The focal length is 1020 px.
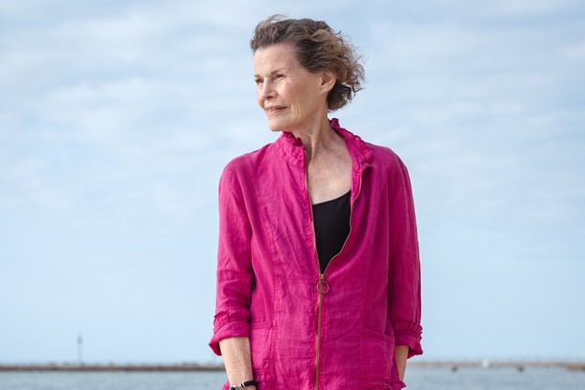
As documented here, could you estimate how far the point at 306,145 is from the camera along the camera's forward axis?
316cm

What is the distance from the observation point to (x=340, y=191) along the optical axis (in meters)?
3.08

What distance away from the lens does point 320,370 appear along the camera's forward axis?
9.52 feet

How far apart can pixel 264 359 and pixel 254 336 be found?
9 cm

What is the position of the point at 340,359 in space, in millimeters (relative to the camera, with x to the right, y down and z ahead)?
(138, 470, 2906)

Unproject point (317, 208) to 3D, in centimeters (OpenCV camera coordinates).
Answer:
(7, 4, 305)

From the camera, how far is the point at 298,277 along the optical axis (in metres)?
2.96

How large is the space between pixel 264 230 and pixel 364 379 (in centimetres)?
53

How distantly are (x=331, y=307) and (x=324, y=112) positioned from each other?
2.07 ft

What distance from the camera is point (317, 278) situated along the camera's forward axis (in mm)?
2953

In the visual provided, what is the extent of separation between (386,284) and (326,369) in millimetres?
343

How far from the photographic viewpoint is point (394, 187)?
3150 mm

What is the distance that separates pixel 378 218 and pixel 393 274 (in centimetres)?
18

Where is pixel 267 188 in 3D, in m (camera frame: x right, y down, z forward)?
(-0.08, -0.02, 3.12)

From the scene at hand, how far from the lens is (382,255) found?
9.99 feet

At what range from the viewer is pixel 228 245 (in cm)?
308

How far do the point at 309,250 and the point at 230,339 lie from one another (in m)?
0.35

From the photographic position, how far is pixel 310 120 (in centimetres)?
312
